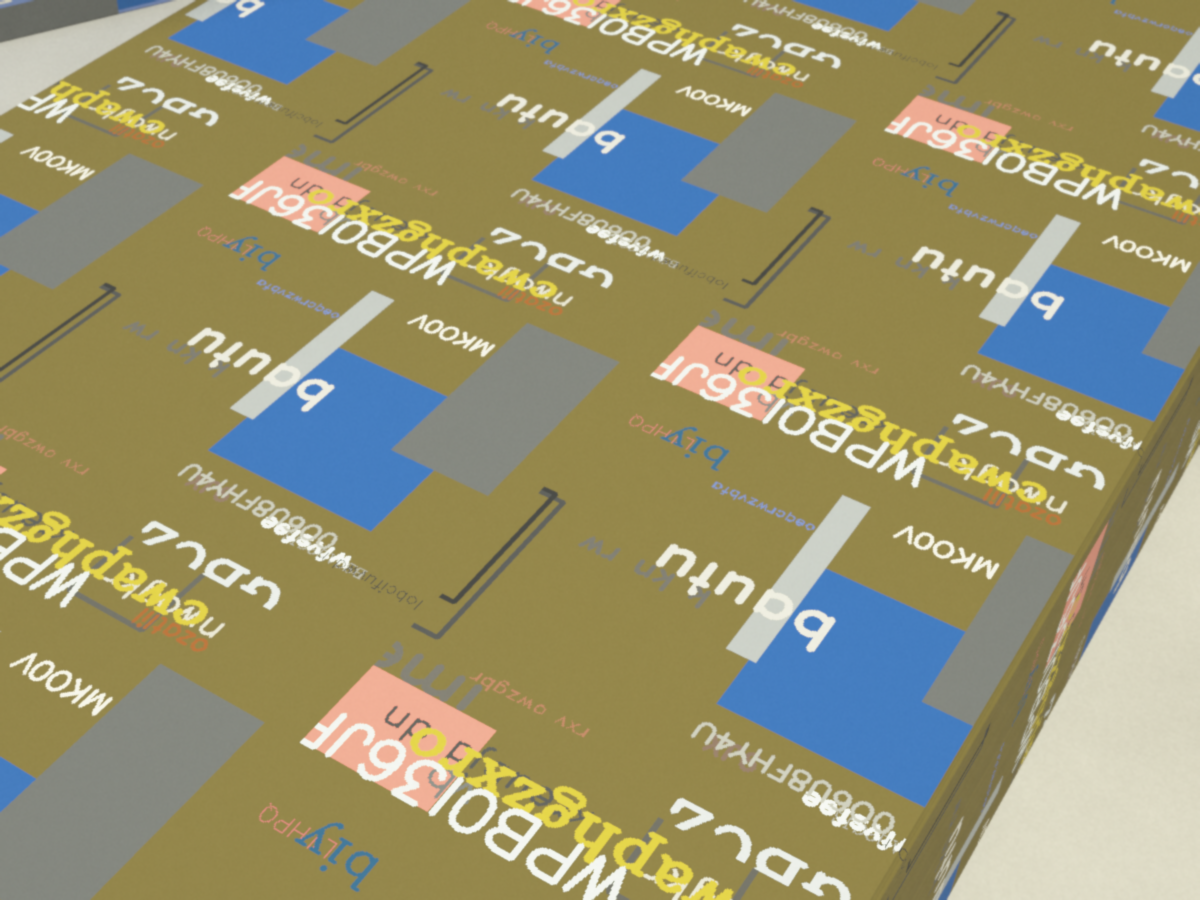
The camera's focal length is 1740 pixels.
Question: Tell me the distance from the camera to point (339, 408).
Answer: 235 millimeters.

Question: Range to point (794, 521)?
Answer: 223 millimeters.

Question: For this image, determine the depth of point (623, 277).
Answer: 259 millimeters.

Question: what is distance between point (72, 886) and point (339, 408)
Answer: 78 millimeters.

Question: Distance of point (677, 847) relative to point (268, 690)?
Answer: 50 millimeters.

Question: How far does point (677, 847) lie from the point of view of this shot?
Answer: 186 millimeters.

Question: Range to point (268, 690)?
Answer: 200 millimeters.

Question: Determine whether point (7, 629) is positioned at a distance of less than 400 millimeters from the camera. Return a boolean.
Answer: True

